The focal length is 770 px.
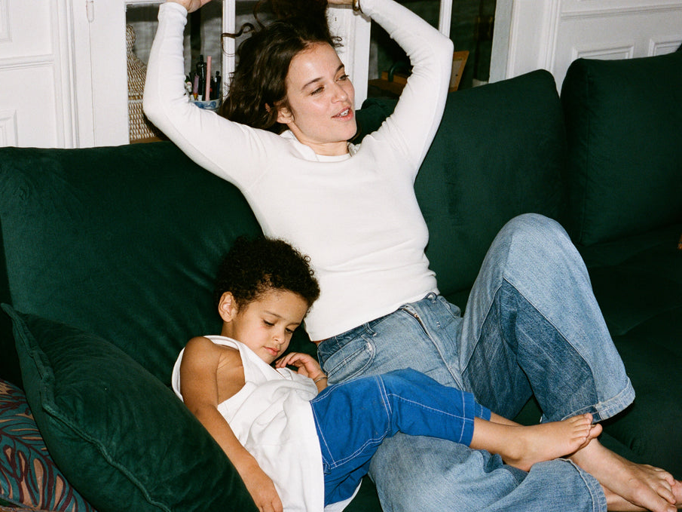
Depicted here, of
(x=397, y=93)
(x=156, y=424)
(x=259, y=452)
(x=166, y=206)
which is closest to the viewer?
(x=156, y=424)

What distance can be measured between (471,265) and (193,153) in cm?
83

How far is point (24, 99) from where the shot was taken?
5.50ft

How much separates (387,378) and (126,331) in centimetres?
50

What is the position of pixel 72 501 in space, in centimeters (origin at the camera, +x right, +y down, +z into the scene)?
(-37, 34, 107)

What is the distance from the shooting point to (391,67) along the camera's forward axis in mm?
2536

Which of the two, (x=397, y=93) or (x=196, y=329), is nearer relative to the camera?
(x=196, y=329)

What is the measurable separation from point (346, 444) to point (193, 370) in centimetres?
31

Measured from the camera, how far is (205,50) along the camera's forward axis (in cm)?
209

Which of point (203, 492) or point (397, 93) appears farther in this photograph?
point (397, 93)

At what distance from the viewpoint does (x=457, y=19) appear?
2664 millimetres

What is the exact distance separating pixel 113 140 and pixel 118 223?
0.45 m

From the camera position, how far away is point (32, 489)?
105 centimetres

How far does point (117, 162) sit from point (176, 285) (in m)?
0.26

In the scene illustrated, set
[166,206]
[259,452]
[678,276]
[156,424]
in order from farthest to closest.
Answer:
[678,276] → [166,206] → [259,452] → [156,424]

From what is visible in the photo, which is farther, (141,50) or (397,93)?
(397,93)

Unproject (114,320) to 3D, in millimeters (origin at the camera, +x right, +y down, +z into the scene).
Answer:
(-420, 119, 1431)

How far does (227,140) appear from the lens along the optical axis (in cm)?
155

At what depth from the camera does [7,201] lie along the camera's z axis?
137 centimetres

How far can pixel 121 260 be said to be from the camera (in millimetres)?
1437

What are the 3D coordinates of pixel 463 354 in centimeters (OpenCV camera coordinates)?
(24, 20, 152)

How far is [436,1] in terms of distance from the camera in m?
2.48

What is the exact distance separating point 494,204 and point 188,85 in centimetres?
88
